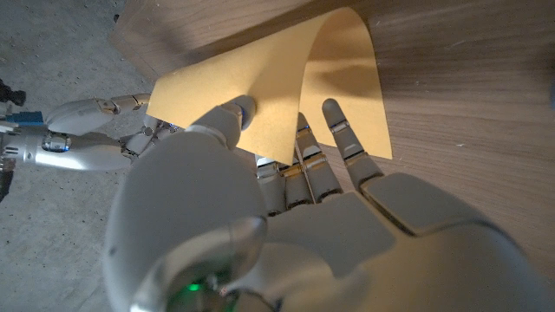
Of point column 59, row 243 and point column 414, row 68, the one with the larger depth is point column 59, row 243.
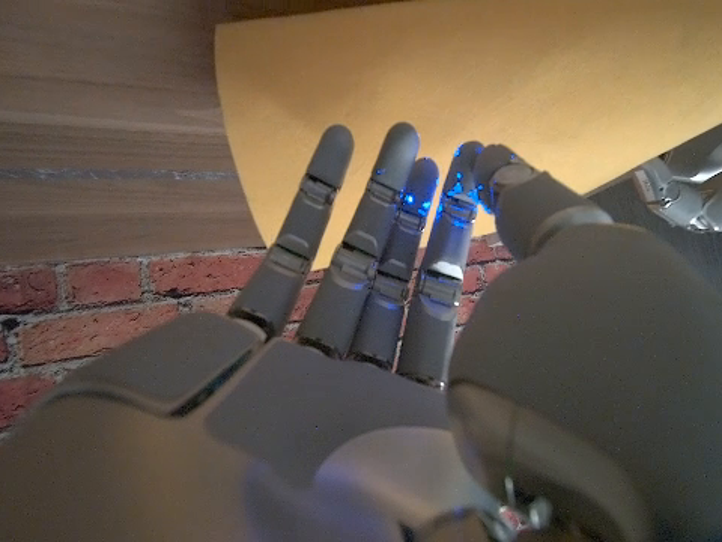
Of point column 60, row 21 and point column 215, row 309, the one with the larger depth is point column 215, row 309.
